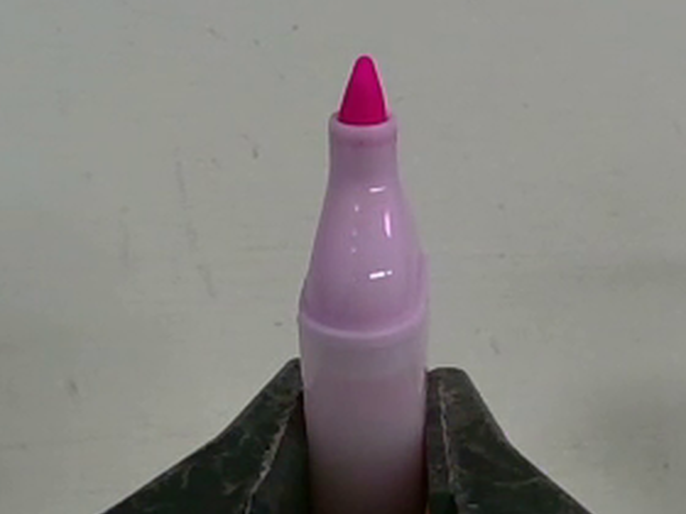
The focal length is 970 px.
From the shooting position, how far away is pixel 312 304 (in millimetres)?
106

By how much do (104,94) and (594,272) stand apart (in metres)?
0.221

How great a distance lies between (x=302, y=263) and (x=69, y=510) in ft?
0.419

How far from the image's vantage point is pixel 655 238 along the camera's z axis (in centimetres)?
43.6

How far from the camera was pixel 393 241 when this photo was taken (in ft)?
0.340

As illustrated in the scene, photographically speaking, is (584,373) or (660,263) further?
(660,263)

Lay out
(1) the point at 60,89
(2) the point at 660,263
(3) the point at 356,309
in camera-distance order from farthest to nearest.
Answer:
1. (2) the point at 660,263
2. (1) the point at 60,89
3. (3) the point at 356,309

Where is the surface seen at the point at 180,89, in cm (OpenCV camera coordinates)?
(-6.7, -7.0, 40.7)

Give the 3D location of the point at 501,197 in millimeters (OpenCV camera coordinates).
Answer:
(71, -27, 425)

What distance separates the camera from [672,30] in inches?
19.10

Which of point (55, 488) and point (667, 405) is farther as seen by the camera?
point (667, 405)

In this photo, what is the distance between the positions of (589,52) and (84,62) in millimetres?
236

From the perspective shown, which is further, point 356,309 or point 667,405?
point 667,405

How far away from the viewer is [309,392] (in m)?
0.112

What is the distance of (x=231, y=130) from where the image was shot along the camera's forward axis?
1.329 feet

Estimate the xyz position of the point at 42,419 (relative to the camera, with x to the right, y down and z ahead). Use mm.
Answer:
(-105, 58, 346)

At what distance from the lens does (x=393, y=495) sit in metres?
0.117

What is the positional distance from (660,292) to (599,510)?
0.106 m

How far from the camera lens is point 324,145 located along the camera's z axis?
41.3cm

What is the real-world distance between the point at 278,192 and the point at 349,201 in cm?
29.9

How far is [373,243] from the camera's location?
0.103m

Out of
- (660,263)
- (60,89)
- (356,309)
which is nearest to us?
(356,309)

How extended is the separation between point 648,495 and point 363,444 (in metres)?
0.312
